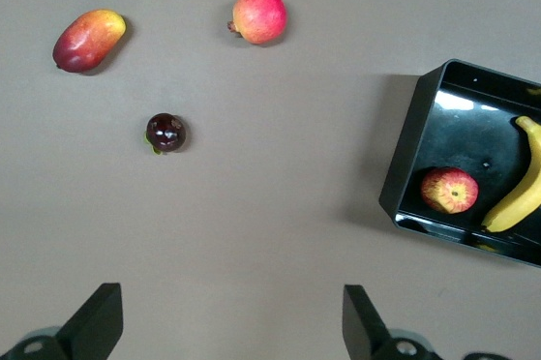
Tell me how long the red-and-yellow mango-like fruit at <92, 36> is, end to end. about 120 mm
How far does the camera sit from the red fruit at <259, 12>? about 523 mm
